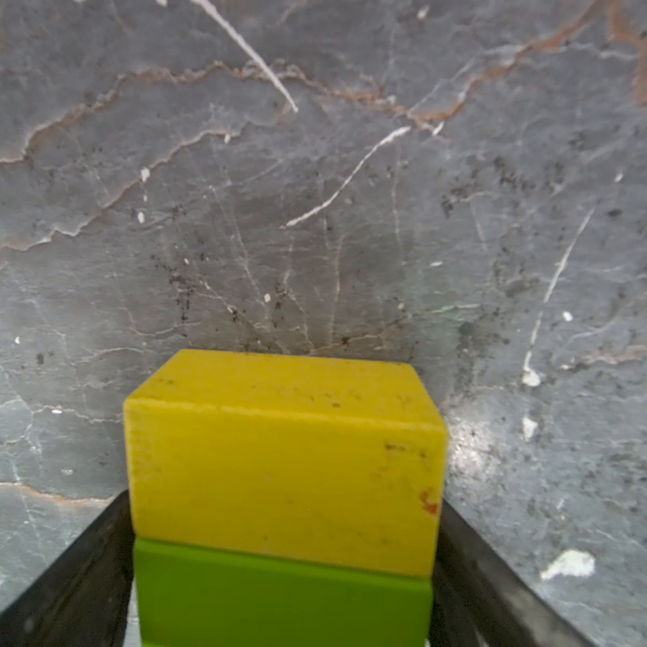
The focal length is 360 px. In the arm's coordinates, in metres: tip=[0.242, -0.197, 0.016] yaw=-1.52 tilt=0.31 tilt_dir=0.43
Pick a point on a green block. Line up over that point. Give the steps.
Green block: pixel (281, 593)
Where the gripper would land: (274, 513)
Error right in the picture ≈ 0.004 m
Error up in the picture ≈ 0.003 m
Picture right, in the arm's axes = (cos(yaw), sin(yaw)) = (cos(-1.52), sin(-1.52)) = (0.051, -0.999)
Picture up, in the arm's axes = (-sin(yaw), cos(yaw)) = (0.999, 0.051)
Move = error right * picture right + error up * picture up = 0.004 * (0.051, -0.999) + 0.003 * (0.999, 0.051) = (0.003, -0.004) m
Goal = tip + move = (0.242, -0.197) + (0.003, -0.004) = (0.245, -0.201) m
Length of the move = sqrt(0.003^2 + (-0.004)^2) = 0.005 m
Lined up already (within 0.02 m)? 0.005 < 0.02, so yes
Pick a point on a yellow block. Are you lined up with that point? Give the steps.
Yellow block: pixel (283, 448)
Where the gripper would land: (274, 513)
Error right in the picture ≈ 0.005 m
Error up in the picture ≈ 0.032 m
Picture right, in the arm's axes = (cos(yaw), sin(yaw)) = (cos(-1.52), sin(-1.52)) = (0.051, -0.999)
Picture up, in the arm's axes = (-sin(yaw), cos(yaw)) = (0.999, 0.051)
Move = error right * picture right + error up * picture up = 0.005 * (0.051, -0.999) + 0.032 * (0.999, 0.051) = (0.032, -0.003) m
Goal = tip + move = (0.242, -0.197) + (0.032, -0.003) = (0.274, -0.200) m
Length of the move = sqrt(0.032^2 + (-0.003)^2) = 0.032 m
Lined up (within 0.02 m)? 0.032 >= 0.02, so no
